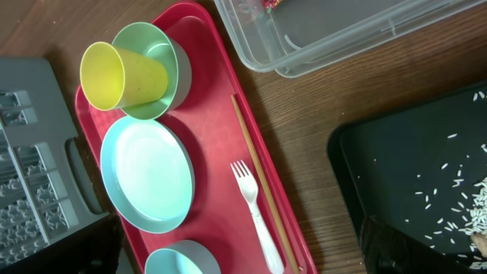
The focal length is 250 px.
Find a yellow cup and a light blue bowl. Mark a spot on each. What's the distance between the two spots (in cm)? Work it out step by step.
Yellow cup: pixel (124, 77), depth ≈ 26.3 cm
Light blue bowl: pixel (192, 261), depth ≈ 32.9 cm
Offset in the image plane ≈ 23.8 cm
Depth offset = 32.9 - 26.3 = 6.6 cm
Distance = √(offset in the image plane² + depth offset²) = √(23.8² + 6.6²) = 24.7 cm
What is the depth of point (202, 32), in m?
0.313
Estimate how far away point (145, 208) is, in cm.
40.1
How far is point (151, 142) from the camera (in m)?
0.372
